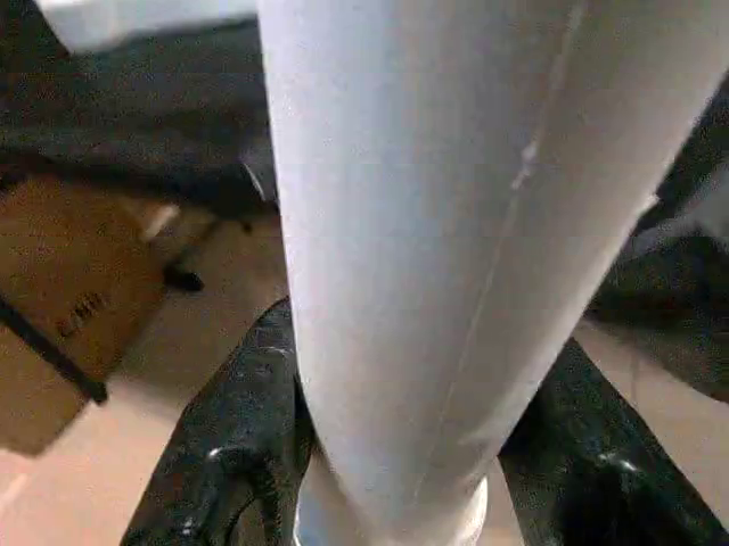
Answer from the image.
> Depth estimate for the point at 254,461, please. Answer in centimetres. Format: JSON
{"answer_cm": 6.5}
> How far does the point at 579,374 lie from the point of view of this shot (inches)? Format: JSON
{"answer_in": 3.0}
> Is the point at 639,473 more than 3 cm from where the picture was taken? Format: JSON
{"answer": true}
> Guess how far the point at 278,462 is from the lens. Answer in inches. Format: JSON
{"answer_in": 2.6}
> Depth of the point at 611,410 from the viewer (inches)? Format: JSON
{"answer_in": 2.8}
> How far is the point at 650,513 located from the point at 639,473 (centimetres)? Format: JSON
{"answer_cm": 0.5}
